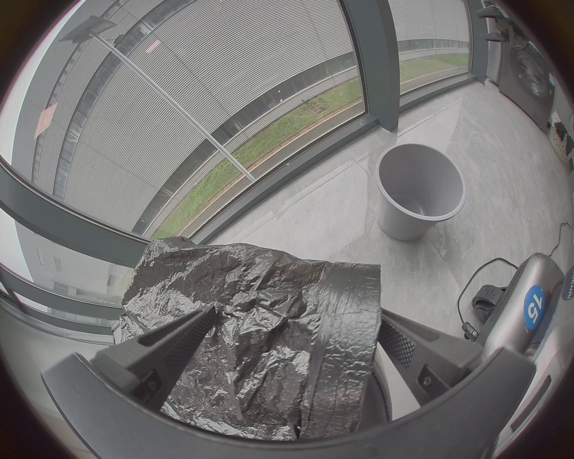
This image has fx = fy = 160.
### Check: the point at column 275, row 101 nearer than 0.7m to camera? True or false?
true

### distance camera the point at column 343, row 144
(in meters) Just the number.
0.665

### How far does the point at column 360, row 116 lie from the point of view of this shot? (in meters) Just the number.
0.638

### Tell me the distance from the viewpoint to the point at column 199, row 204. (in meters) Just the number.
0.701

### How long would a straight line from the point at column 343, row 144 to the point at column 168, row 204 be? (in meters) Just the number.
0.883

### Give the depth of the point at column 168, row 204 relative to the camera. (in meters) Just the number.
0.609

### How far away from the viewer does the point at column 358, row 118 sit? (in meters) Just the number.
0.641

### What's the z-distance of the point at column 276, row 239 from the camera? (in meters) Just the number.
0.655

